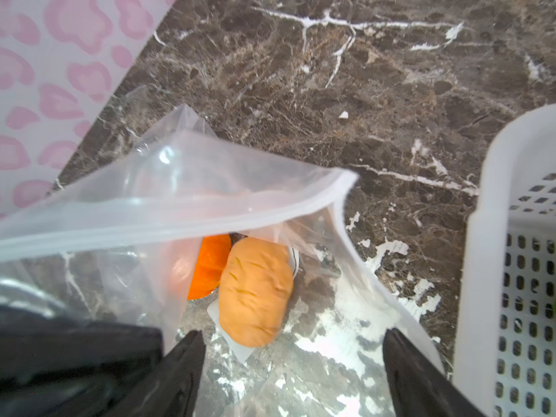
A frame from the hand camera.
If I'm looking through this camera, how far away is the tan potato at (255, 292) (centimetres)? 18.6
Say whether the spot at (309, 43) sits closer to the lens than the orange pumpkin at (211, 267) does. no
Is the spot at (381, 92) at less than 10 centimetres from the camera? no
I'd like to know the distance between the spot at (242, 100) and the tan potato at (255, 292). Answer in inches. 9.5
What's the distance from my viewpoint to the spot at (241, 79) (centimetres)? 32.8
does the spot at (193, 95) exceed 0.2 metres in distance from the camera yes
